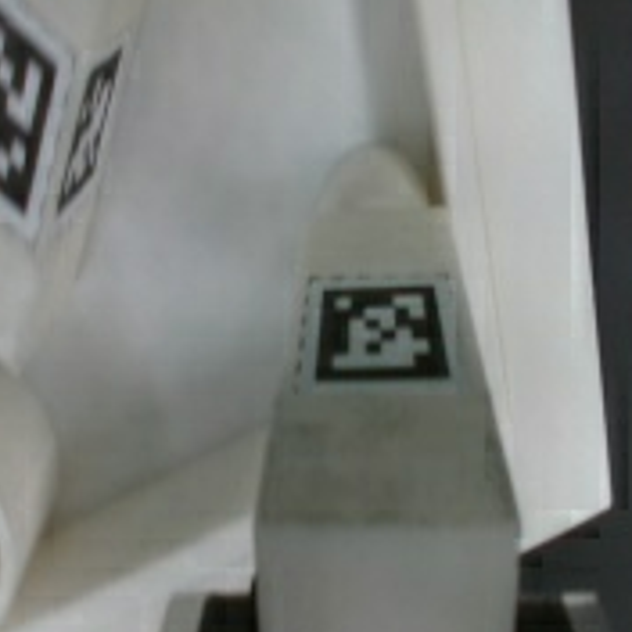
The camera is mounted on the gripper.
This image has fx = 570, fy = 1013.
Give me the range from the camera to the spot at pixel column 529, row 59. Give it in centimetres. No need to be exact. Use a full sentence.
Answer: The photo places the spot at pixel column 529, row 59 at a depth of 11 cm.
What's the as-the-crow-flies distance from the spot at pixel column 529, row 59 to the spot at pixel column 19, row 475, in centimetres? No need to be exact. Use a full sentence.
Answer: As the crow flies, the spot at pixel column 529, row 59 to the spot at pixel column 19, row 475 is 14 cm.
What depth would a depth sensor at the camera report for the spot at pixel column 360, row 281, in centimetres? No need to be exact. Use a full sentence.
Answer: From the viewpoint of this photo, the spot at pixel column 360, row 281 is 9 cm away.
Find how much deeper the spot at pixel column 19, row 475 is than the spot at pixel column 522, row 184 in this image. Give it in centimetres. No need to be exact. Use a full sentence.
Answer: Seen from the camera, the spot at pixel column 19, row 475 lies further off than the spot at pixel column 522, row 184 by about 4 cm.
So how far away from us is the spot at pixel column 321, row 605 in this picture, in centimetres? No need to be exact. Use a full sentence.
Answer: Judging by eye, the spot at pixel column 321, row 605 is 6 cm from the camera.
